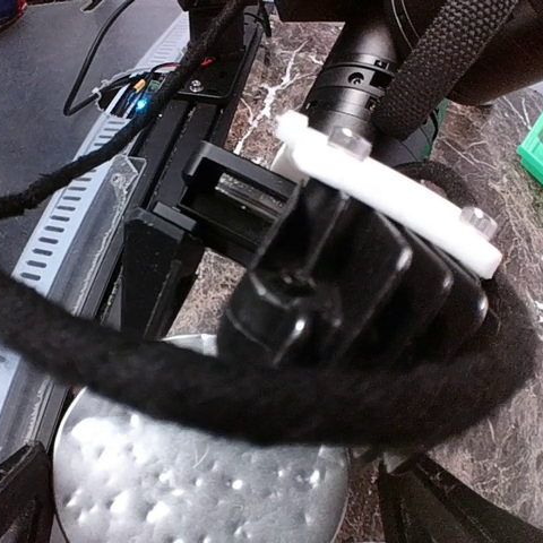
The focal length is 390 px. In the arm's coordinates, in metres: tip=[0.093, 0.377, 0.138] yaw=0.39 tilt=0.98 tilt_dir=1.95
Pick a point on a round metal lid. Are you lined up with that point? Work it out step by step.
Round metal lid: at (139, 477)
Spot straight below the gripper: (217, 469)
Error right in the picture ≈ -0.020 m
Error up in the picture ≈ -0.003 m
Picture right, in the arm's axes = (cos(yaw), sin(yaw)) = (cos(0.39), sin(0.39)) = (0.925, 0.380)
Picture up, in the arm's axes = (-sin(yaw), cos(yaw)) = (-0.380, 0.925)
Move = error right * picture right + error up * picture up = -0.020 * (0.925, 0.380) + (-0.003) * (-0.380, 0.925) = (-0.017, -0.010) m
New position = tip + move = (0.093, 0.377) + (-0.017, -0.010) = (0.076, 0.367) m
Length of the move = sqrt((-0.017)^2 + (-0.010)^2) = 0.01972 m
Lined up (within 0.02 m)? 0.01972 < 0.02, so yes
